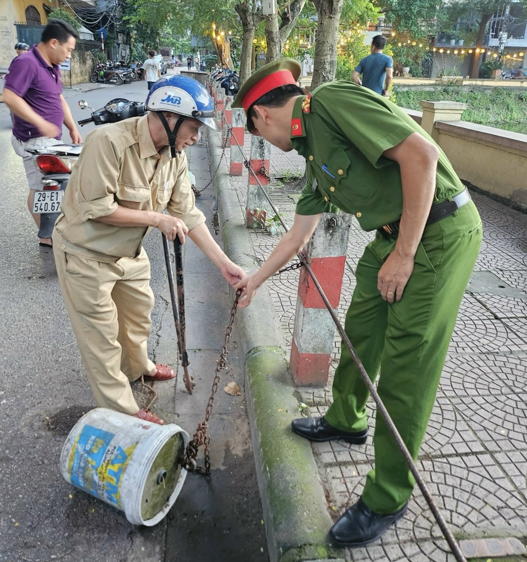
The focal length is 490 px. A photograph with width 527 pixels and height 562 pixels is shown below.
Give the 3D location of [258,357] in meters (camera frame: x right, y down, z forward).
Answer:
(-0.03, 0.51, 3.29)

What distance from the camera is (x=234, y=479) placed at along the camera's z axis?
2.68 m

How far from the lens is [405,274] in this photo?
187 centimetres

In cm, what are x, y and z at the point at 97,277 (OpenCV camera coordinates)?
(-86, -2, 255)

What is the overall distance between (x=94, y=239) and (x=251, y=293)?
2.92ft

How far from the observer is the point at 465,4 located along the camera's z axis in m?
42.3

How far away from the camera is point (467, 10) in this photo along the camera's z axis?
42812 millimetres

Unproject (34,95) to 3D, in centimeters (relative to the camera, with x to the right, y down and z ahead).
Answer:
(-229, -185, 490)

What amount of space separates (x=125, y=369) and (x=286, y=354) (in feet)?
3.56

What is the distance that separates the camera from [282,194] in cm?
763

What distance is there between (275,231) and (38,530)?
408 centimetres

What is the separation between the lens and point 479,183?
8156mm

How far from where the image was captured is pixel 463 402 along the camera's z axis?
298 centimetres

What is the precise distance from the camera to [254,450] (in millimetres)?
2746

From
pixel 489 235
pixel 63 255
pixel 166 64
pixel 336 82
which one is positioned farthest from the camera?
pixel 166 64

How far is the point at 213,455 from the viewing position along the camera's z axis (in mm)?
2824

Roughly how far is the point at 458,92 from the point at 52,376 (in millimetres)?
33114

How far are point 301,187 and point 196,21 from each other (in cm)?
1578

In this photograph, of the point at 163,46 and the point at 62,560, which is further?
the point at 163,46

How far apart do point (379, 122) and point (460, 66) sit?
54.8 meters

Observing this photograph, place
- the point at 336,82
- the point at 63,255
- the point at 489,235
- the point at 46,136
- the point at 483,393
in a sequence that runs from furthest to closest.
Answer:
1. the point at 489,235
2. the point at 46,136
3. the point at 483,393
4. the point at 63,255
5. the point at 336,82

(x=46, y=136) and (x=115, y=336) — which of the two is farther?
(x=46, y=136)

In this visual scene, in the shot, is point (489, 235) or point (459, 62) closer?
point (489, 235)
